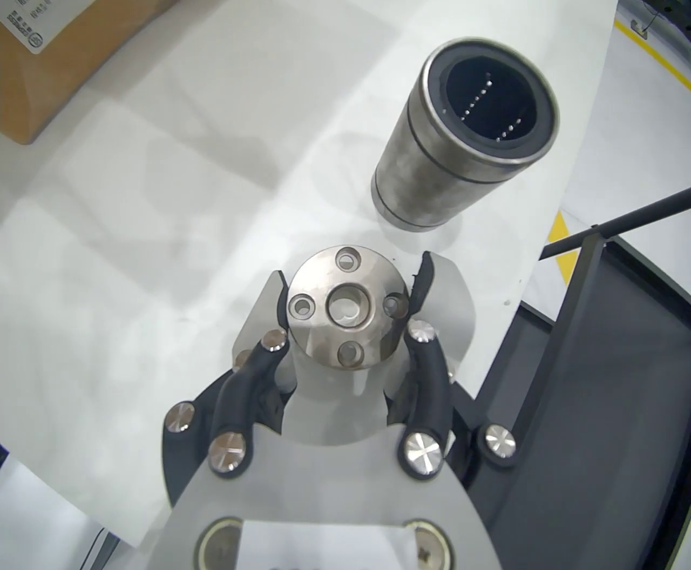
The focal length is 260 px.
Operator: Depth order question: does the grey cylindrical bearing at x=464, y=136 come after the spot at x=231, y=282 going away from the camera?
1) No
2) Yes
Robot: 1) No
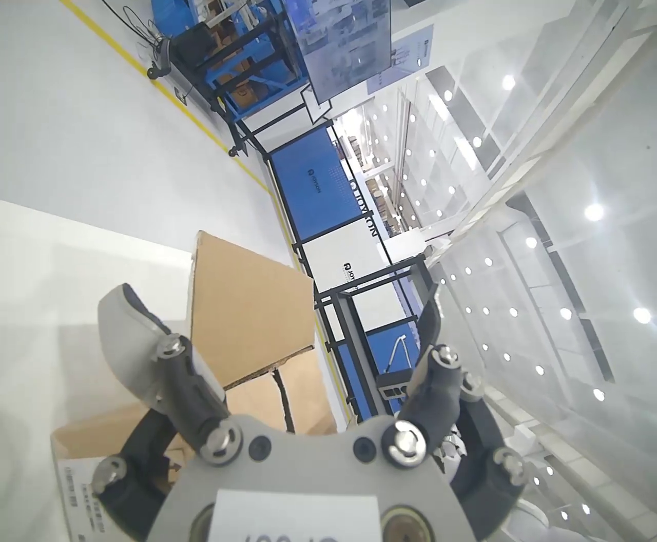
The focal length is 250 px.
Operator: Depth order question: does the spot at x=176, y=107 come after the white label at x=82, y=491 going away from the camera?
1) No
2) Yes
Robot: 2) Yes
